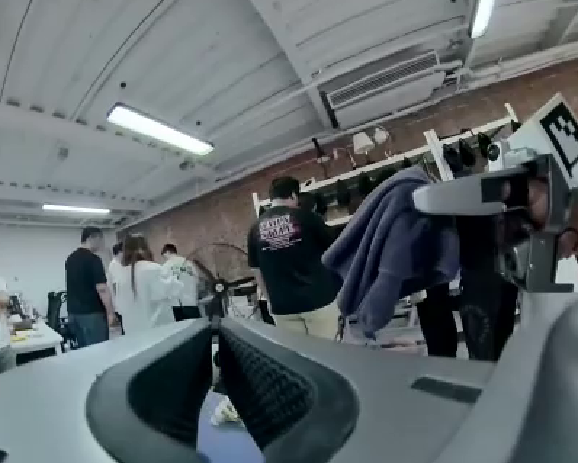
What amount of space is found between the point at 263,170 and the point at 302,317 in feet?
7.621

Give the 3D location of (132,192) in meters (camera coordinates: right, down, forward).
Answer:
(-2.785, -0.699, 3.232)

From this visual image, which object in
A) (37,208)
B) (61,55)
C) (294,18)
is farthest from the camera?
(37,208)

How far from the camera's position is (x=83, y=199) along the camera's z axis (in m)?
2.619

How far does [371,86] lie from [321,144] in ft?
2.902

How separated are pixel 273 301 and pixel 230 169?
2469 millimetres

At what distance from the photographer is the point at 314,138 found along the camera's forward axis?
232.1 cm

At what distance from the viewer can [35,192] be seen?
6.047 ft

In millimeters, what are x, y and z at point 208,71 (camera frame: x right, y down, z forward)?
(-607, -1385, 1509)

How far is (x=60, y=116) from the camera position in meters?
1.119

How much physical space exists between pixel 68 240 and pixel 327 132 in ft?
16.863

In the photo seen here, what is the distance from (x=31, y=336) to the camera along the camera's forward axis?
102.6cm

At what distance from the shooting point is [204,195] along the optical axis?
3506mm

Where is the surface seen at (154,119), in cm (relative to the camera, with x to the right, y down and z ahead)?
(-102.0, -90.5, 137.3)

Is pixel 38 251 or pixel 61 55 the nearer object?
pixel 61 55

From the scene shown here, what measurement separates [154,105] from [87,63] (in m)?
0.759

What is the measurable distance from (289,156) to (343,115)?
2.941 feet

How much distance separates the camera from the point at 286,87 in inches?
80.68

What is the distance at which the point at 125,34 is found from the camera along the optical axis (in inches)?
33.31

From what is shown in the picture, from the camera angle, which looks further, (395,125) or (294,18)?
(395,125)

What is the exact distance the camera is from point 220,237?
3.409m

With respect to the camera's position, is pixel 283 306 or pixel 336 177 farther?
pixel 336 177

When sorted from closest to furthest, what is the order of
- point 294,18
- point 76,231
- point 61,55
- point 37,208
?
point 61,55
point 294,18
point 37,208
point 76,231
